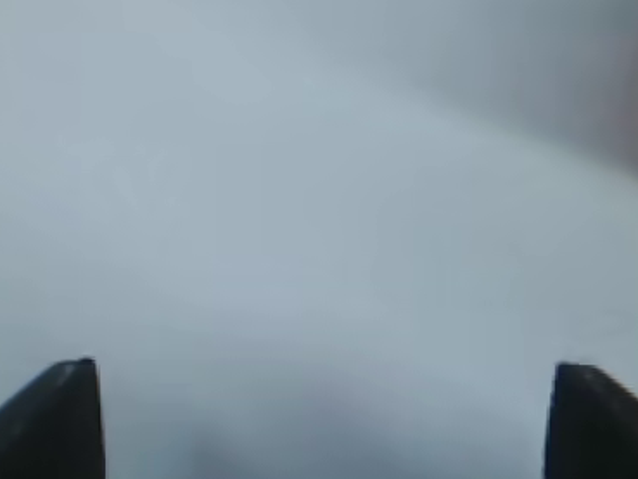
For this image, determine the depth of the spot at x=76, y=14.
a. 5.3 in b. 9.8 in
b
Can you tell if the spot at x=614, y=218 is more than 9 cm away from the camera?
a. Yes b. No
a
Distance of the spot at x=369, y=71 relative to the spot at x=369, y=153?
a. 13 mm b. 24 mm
b
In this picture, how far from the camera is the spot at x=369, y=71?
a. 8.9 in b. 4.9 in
a
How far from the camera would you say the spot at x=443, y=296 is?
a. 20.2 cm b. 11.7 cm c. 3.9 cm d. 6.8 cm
a
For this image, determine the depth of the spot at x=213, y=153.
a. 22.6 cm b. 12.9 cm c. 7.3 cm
a
